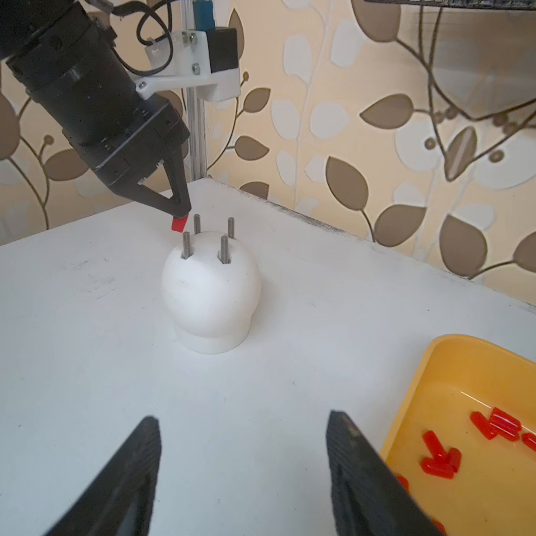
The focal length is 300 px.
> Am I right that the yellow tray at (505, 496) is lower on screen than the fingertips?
yes
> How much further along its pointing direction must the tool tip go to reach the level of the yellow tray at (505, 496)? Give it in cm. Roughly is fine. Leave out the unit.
8
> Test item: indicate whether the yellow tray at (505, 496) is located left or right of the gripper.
right
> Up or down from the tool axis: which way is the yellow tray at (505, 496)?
down
